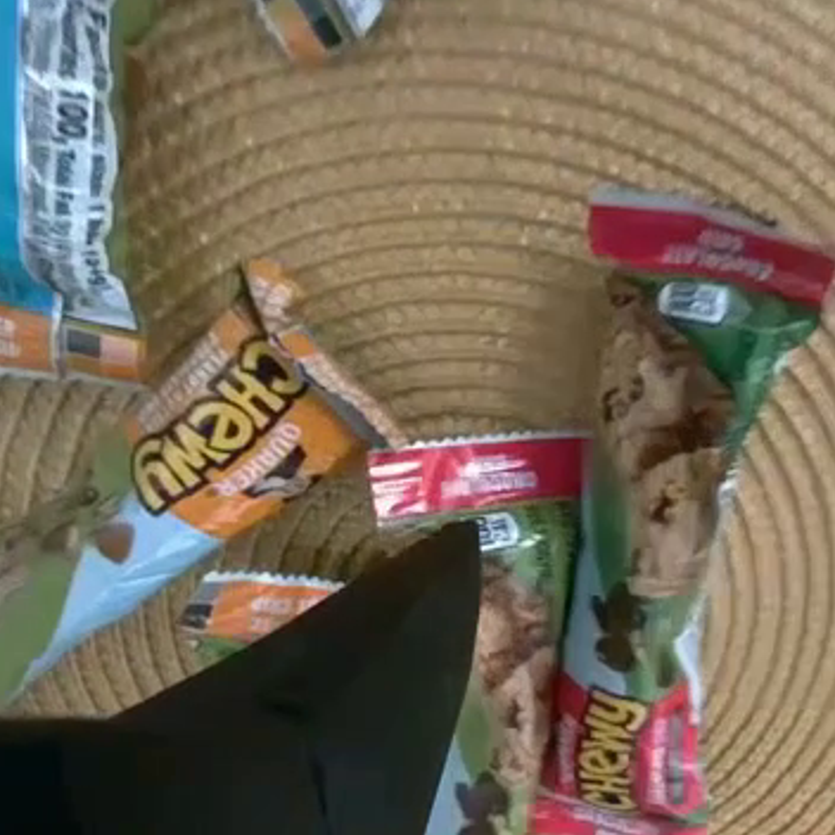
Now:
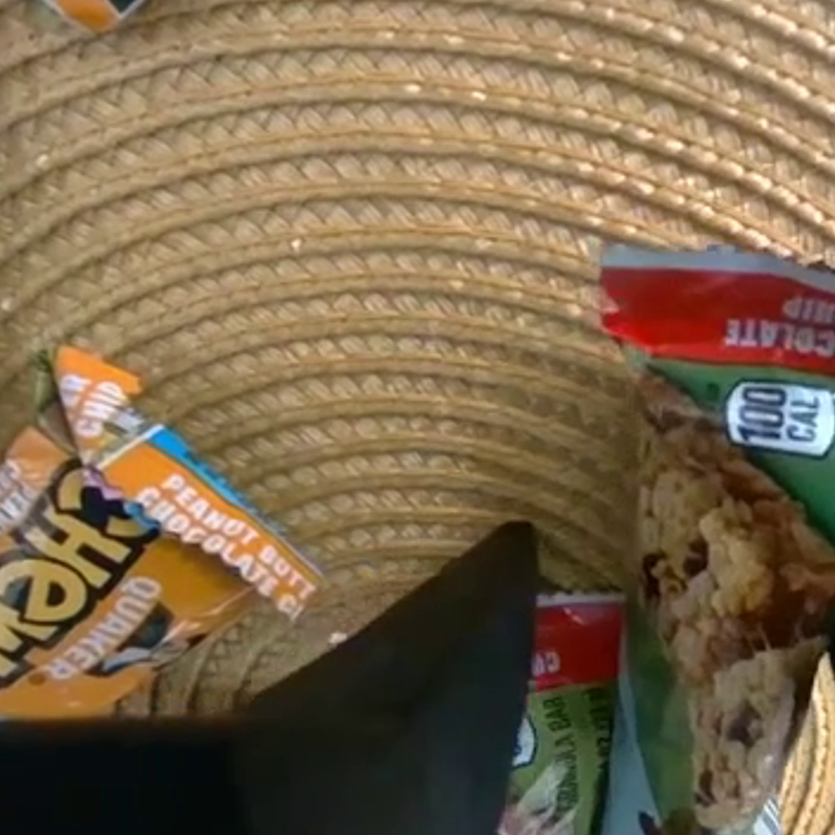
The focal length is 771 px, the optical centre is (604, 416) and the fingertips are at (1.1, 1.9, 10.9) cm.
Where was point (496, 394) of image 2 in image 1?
[538, 318]
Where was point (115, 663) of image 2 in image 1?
[262, 487]
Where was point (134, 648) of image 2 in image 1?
[276, 478]
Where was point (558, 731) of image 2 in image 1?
[536, 525]
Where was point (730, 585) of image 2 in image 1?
[657, 408]
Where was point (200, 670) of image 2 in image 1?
[296, 527]
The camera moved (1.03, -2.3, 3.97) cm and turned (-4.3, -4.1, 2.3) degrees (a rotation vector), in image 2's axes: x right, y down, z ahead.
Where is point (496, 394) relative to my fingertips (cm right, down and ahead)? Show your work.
Same point in image 1: (538, 318)
Lens distortion: small
Corrected for the turn = (538, 318) rotated by (4.3, 4.1, -2.3) degrees = (588, 261)
Disparity in y = 261 - 394 = -133 px
Pixels from centre = 261 - 416 = -155 px
Depth = (focal length * move down - pixels from centre * move ahead) / disparity = (771 * (-2.3) - (-155) * 3.97) / (-133) = (-1773.3 - (-615.35)) / (-133) = -1157.95 / (-133) = 8.7 cm
Right of the camera = (x - centre x) * depth / focal length = (496 - 604) * 8.7 / 771 = -1.2 cm
Down from the camera = (y - centre y) * depth / focal length = (394 - 416) * 8.7 / 771 = -0.2 cm
Offset = (right, down, depth) - fingertips = (-1.2, -0.2, 8.7) - (1.1, 1.9, 10.9) = (-2.3, -2.1, -2.2) cm
Between the fingers? no
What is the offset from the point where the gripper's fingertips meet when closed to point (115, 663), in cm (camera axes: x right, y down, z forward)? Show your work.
Same point in image 1: (262, 487)
Lens distortion: small
Corrected for the turn = (262, 487) rotated by (4.3, 4.1, -2.3) degrees = (329, 440)
Disparity in y = 440 - 663 = -223 px
Pixels from centre = 440 - 416 = 24 px
Depth = (focal length * move down - pixels from centre * move ahead) / disparity = (771 * (-2.3) - 24 * 3.97) / (-223) = (-1773.3 - 95.28) / (-223) = -1868.58 / (-223) = 8.4 cm
Right of the camera = (x - centre x) * depth / focal length = (115 - 604) * 8.4 / 771 = -5.3 cm
Down from the camera = (y - centre y) * depth / focal length = (663 - 416) * 8.4 / 771 = 2.7 cm
Offset = (right, down, depth) - fingertips = (-5.3, 2.7, 8.4) - (1.1, 1.9, 10.9) = (-6.4, 0.8, -2.5) cm
Between the fingers? no
